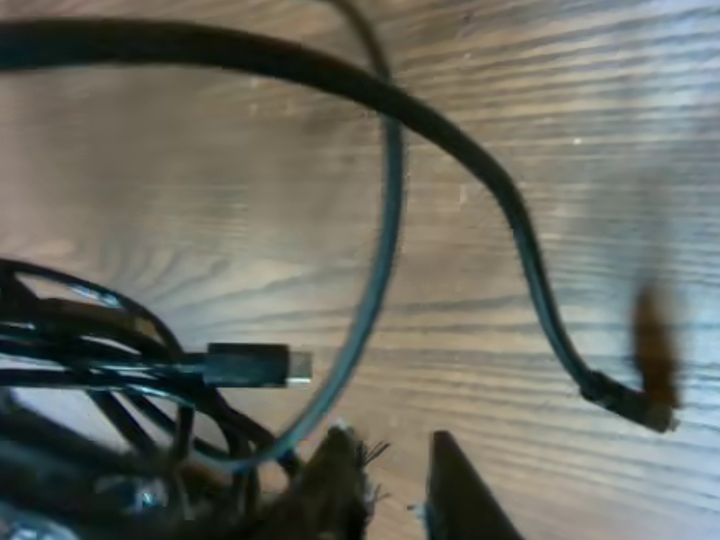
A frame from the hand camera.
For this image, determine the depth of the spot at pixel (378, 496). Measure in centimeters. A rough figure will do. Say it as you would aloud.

Thirty centimetres

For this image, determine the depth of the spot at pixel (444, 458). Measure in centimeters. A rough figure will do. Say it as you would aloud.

Eight centimetres

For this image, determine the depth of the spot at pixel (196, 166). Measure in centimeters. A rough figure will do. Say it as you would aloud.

Twenty-seven centimetres

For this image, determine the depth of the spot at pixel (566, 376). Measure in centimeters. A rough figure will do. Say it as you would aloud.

Eighteen centimetres

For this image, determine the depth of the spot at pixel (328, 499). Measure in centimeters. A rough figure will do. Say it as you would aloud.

Seven centimetres

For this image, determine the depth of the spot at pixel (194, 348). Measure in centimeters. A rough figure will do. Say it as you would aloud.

Thirty-six centimetres

